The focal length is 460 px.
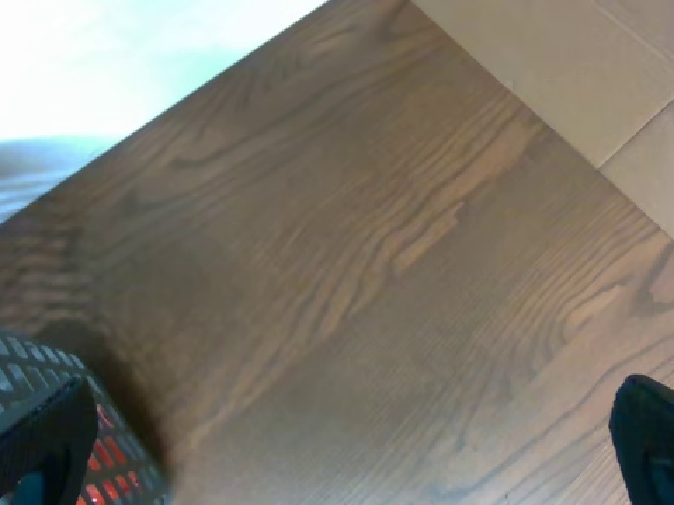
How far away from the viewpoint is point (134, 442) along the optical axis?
0.451 meters

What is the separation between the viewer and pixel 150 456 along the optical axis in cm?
46.7

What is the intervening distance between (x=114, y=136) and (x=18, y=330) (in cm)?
24.8

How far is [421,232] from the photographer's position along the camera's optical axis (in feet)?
1.733

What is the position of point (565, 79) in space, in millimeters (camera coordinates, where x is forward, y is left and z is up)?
(486, -253, 192)

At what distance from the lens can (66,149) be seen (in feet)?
1.771

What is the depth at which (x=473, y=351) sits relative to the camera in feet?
1.605

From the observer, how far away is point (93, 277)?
1.762 ft

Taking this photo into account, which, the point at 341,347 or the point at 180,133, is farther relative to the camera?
the point at 180,133

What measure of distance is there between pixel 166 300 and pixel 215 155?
0.610 ft

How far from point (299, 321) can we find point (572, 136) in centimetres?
39.2

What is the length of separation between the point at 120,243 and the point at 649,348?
0.611 meters

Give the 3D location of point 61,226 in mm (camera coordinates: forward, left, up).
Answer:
(556, 327, 31)

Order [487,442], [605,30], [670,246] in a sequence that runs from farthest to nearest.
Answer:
1. [670,246]
2. [487,442]
3. [605,30]

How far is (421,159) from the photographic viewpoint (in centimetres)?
55.3

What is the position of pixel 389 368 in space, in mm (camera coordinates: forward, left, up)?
(490, -58, -125)

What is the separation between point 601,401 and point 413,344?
0.208 m

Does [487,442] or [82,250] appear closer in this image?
[487,442]

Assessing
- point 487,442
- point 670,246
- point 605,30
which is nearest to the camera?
point 605,30

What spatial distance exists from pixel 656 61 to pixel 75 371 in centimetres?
61.1

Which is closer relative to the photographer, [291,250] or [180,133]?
[291,250]

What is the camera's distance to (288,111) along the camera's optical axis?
581 millimetres

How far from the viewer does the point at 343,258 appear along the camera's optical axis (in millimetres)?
525
